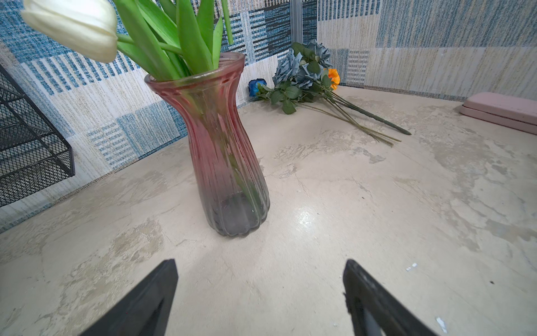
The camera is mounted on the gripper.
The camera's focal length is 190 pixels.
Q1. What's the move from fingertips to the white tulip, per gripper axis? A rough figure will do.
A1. left 0.09 meters, up 0.10 meters, forward 0.06 meters

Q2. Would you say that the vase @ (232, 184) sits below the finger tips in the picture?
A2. no

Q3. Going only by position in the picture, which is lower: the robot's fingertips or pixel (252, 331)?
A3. pixel (252, 331)

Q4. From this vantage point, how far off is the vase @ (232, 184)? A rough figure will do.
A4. about 0.23 meters

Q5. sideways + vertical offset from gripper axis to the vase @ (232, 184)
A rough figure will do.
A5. left 0.03 meters, down 0.04 meters

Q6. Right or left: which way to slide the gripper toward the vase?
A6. left

